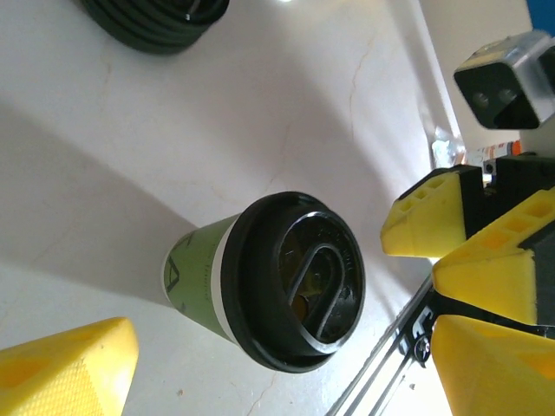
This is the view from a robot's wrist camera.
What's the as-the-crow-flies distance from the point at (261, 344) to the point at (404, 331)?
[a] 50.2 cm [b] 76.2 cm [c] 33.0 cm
c
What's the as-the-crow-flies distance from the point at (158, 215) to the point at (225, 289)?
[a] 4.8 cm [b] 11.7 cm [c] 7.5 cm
b
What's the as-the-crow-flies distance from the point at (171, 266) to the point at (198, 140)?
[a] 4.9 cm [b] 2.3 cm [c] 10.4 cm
c
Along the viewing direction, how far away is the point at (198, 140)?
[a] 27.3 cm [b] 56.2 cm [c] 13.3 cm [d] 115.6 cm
a
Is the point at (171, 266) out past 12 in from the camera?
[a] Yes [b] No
b
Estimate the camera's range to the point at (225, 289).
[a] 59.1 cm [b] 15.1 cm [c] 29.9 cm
b
